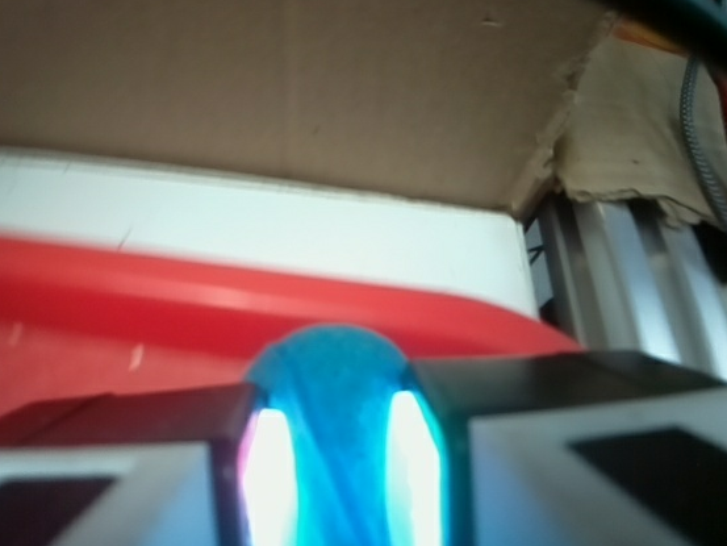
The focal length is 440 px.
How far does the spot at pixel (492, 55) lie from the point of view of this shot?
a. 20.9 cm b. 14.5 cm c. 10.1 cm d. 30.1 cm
c
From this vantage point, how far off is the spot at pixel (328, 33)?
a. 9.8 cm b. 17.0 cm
a
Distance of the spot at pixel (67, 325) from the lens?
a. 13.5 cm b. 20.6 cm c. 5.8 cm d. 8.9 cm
d
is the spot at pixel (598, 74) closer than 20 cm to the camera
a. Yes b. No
a
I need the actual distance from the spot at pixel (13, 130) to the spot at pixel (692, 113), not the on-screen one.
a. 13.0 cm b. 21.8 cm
b
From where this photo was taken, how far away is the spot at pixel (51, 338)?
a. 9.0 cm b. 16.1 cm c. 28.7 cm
a
